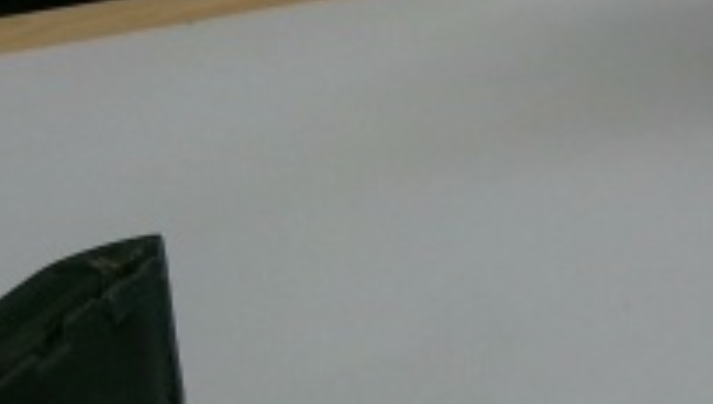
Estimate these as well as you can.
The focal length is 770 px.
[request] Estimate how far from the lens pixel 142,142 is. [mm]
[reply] 309 mm
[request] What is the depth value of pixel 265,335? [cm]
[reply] 22.0 cm
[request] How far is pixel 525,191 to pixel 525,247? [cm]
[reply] 3.0 cm
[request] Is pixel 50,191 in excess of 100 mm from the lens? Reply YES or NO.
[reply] YES
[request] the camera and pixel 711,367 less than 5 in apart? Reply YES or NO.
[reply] NO
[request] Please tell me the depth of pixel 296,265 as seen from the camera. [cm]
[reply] 24.3 cm
